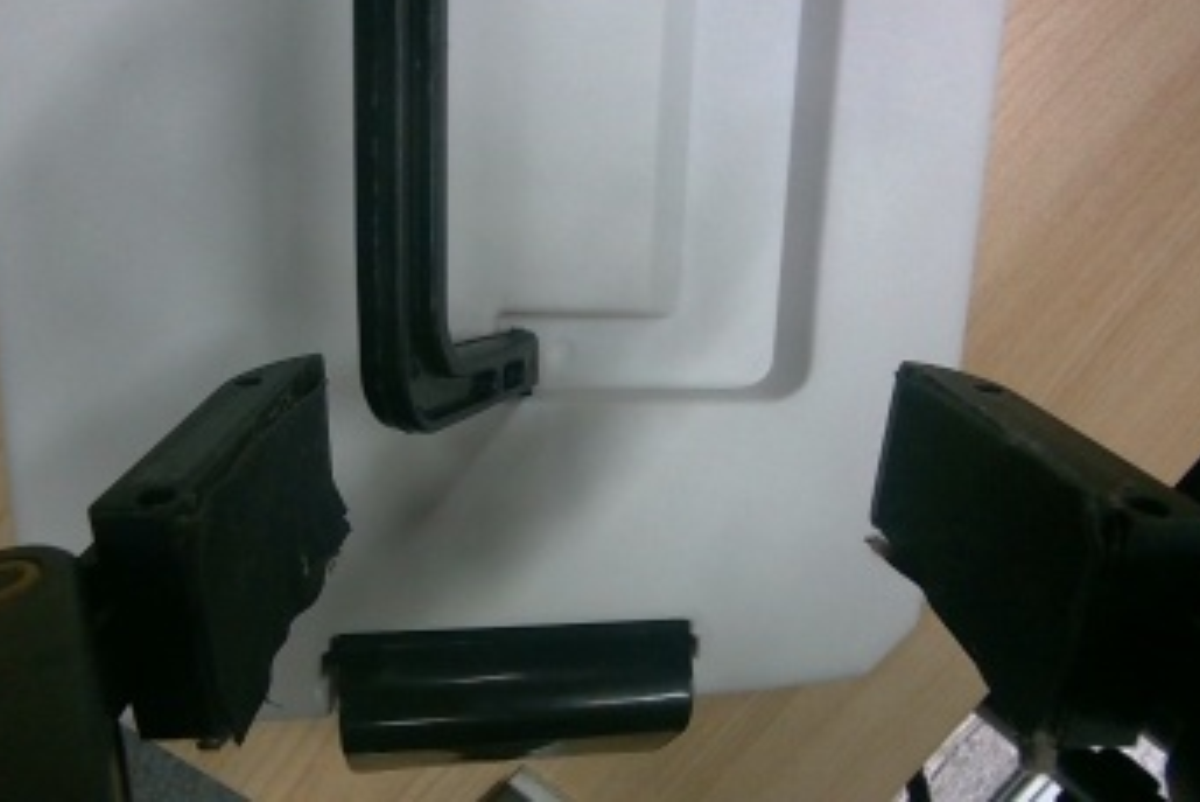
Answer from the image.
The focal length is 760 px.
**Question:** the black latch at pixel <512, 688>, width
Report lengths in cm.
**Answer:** 2.5 cm

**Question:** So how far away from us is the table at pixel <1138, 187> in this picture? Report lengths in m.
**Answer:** 0.174 m

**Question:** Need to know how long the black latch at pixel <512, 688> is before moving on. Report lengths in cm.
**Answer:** 6.7 cm

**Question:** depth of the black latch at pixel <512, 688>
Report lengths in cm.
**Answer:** 14.2 cm

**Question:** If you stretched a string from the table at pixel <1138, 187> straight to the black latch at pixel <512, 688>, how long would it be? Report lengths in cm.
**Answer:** 18.0 cm

